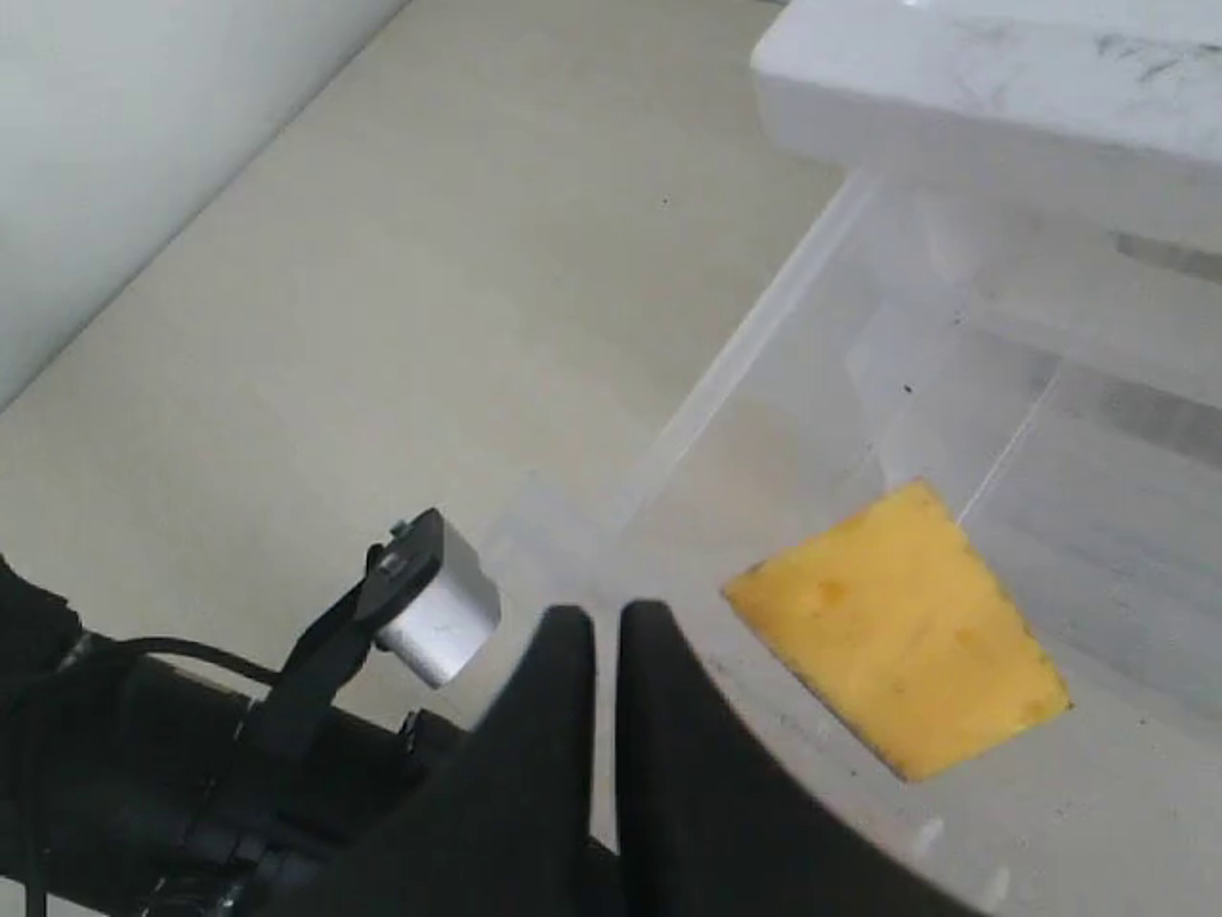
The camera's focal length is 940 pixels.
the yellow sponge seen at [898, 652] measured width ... 3 cm
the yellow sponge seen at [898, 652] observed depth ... 15 cm
